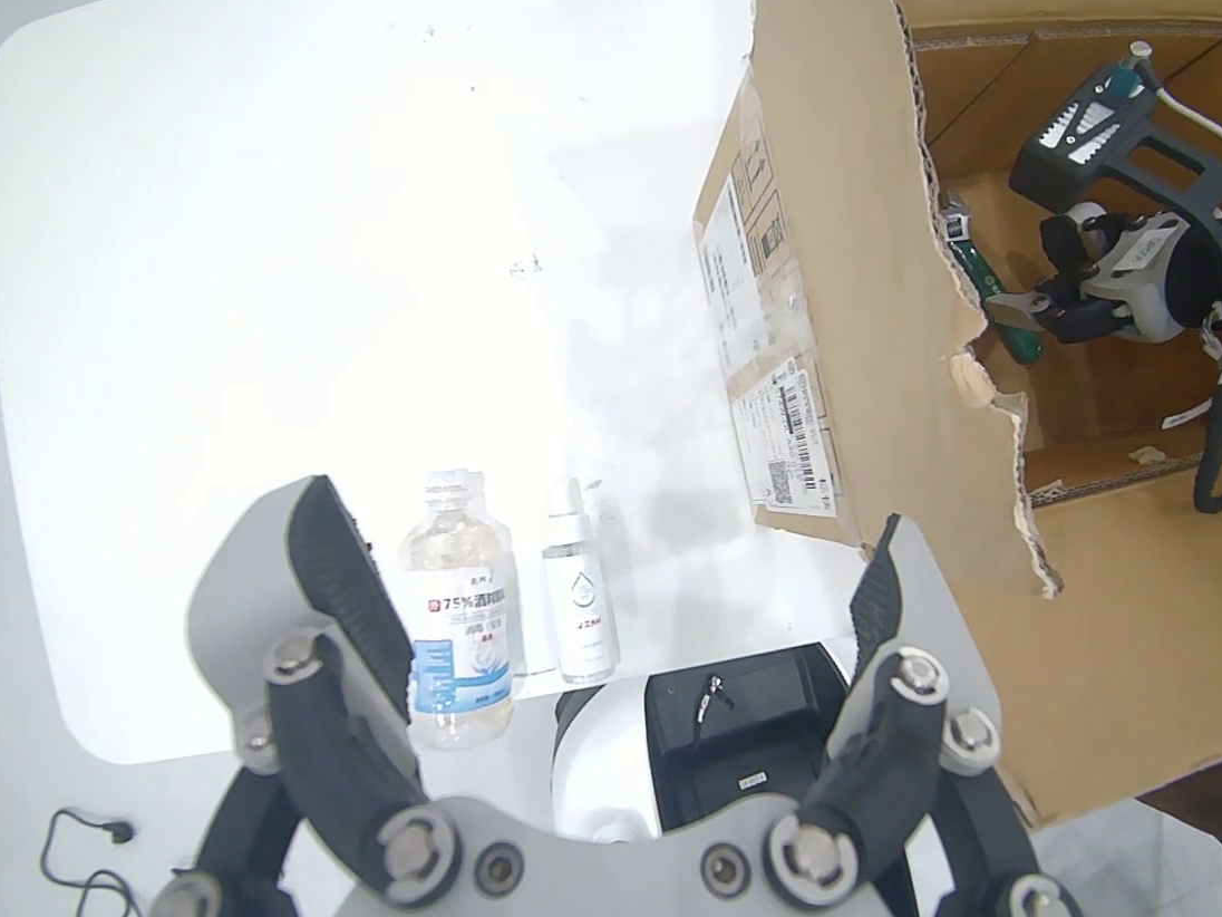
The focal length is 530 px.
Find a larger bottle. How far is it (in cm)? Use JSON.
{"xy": [452, 585], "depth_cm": 33.2}
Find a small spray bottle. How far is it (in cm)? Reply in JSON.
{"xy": [580, 605], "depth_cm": 35.9}
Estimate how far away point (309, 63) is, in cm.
37.7
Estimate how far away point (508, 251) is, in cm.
39.2
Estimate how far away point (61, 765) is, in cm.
92.6
